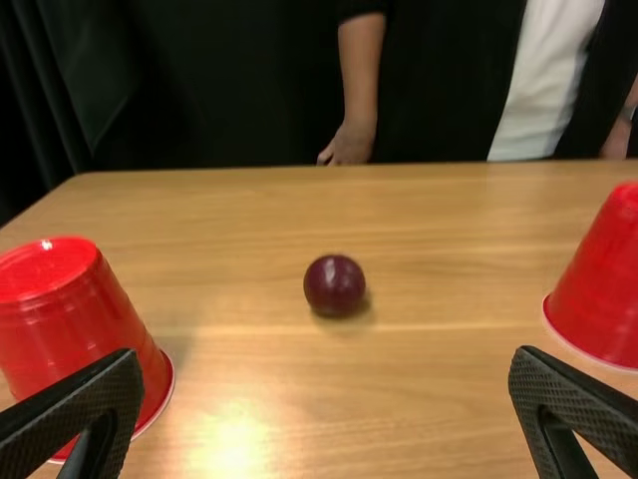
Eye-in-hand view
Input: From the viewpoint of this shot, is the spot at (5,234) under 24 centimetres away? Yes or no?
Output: no
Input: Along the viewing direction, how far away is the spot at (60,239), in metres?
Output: Close to 0.235 metres.
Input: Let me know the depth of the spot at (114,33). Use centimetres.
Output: That's 58.0 centimetres.
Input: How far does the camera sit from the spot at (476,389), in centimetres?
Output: It's 26.9 centimetres away.
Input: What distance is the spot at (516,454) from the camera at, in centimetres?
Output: Somewhere near 23.1 centimetres.
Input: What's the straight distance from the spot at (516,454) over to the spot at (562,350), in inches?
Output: 4.1 inches or so.
